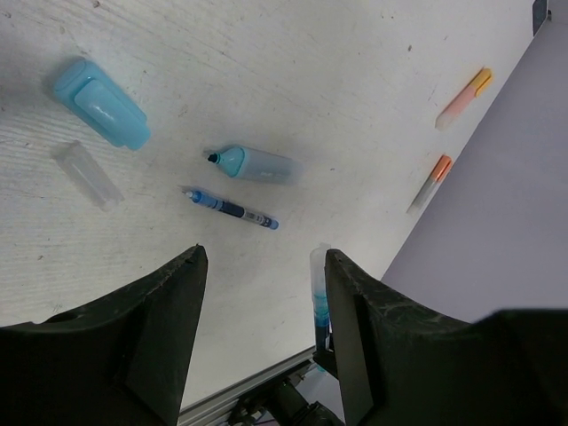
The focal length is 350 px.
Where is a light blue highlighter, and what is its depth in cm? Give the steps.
Location: (85, 89)
Edges: (87, 124), (121, 90)
Size in the image = sqrt((121 - 87)^2 + (124 - 90)^2) = 48 px
True size ≈ 2.2 cm
Depth = focal length * true size / size in the image = 350 * 2.2 / 48 = 16.0 cm
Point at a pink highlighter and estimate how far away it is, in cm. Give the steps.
Location: (477, 84)
Edges: (437, 128), (491, 70)
Size in the image = sqrt((491 - 437)^2 + (128 - 70)^2) = 79 px
True size ≈ 11.8 cm
Depth = focal length * true size / size in the image = 350 * 11.8 / 79 = 52.3 cm
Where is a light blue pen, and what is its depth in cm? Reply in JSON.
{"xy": [200, 197], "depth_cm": 24.8}
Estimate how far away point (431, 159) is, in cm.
56.7
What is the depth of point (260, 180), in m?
0.28
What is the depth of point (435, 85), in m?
0.43
